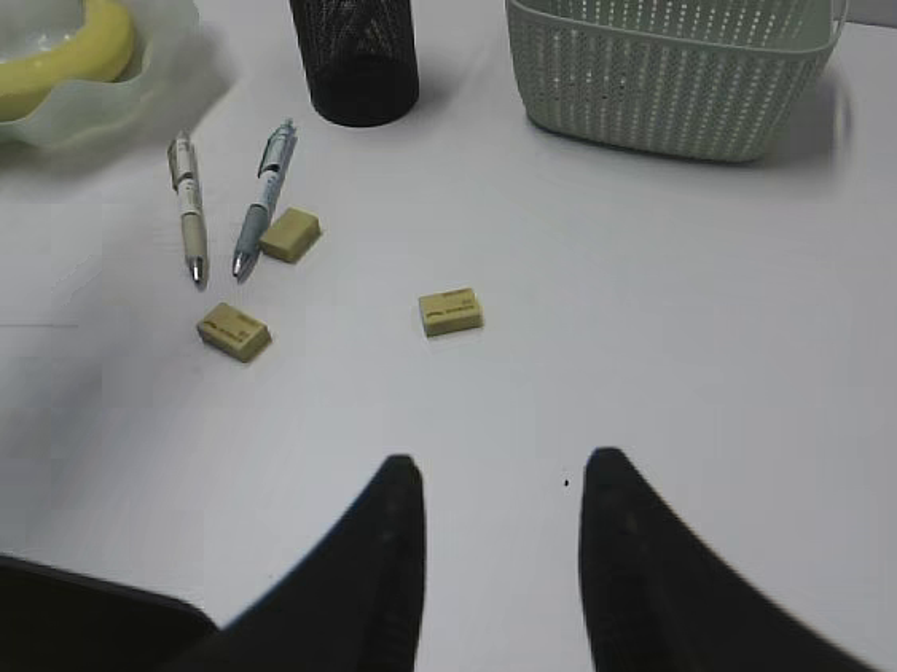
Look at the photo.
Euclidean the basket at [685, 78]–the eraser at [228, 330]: 11.7 in
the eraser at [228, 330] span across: 0.9 in
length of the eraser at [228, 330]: 1.4 in
